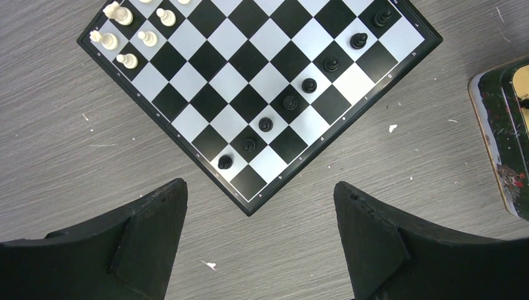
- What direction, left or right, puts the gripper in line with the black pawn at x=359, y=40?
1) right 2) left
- 1
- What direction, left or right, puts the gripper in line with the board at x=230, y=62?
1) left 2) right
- 1
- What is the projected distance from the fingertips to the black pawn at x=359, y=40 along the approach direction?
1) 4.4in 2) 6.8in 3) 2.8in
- 2
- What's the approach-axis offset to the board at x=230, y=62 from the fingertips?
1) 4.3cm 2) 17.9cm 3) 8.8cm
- 2
